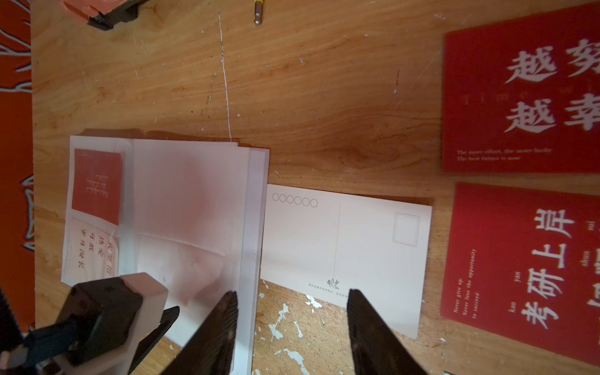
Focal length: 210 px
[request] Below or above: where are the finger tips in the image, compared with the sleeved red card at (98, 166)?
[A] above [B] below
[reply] B
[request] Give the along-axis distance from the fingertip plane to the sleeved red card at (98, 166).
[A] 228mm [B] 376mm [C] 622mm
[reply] A
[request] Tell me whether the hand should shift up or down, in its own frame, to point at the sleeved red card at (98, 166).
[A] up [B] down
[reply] B
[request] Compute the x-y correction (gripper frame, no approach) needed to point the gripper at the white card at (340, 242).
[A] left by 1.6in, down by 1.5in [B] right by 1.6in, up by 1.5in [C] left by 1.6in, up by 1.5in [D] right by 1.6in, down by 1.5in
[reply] D
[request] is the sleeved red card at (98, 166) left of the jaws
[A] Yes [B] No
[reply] A
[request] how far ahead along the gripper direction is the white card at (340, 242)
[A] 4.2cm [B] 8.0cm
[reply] B
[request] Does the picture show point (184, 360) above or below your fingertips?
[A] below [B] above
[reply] A
